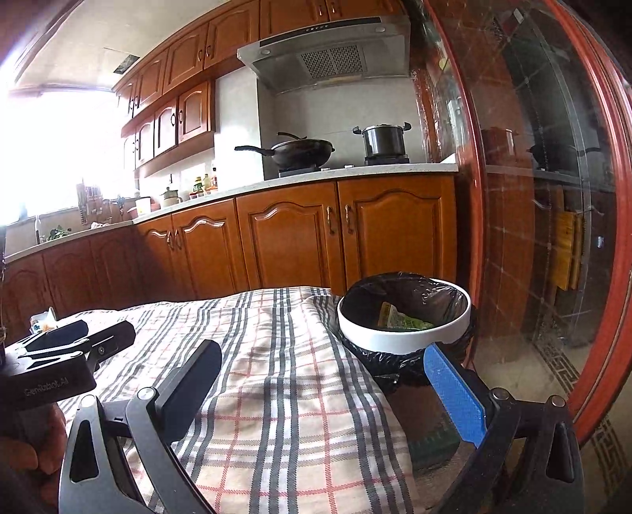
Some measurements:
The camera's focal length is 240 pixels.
farther object (pixel column 390, row 281 | pixel column 350, row 242)	pixel column 350, row 242
pixel column 500, row 236 distance to camera (centimetres)	51.2
pixel column 407, row 447 distance from pixel column 166, row 278 (centimetres)	139.4
pixel column 407, row 447 distance from viewpoint (centimetres)	14.2
pixel column 166, row 278 depth estimate (centimetres)	117.4
